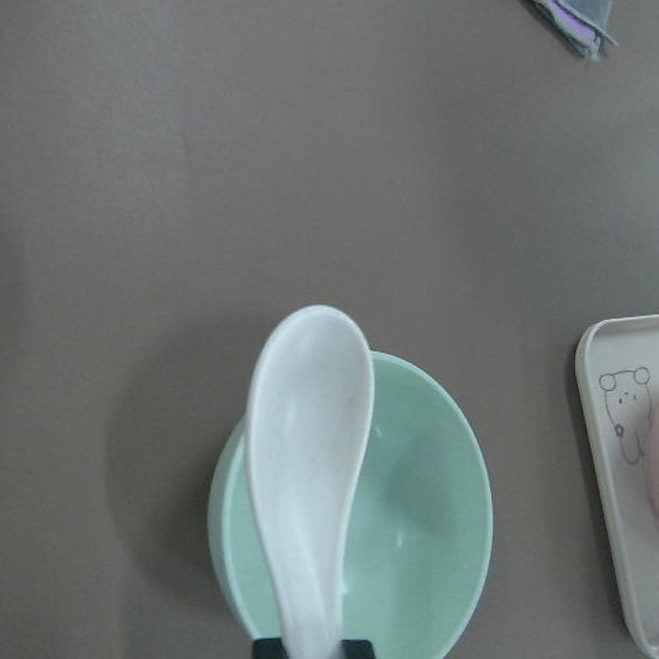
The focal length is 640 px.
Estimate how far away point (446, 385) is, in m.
0.365
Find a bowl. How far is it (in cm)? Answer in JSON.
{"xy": [419, 536], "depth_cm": 30.2}
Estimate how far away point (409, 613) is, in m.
0.283
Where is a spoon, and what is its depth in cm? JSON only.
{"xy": [304, 440], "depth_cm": 17.3}
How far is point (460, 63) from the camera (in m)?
0.421
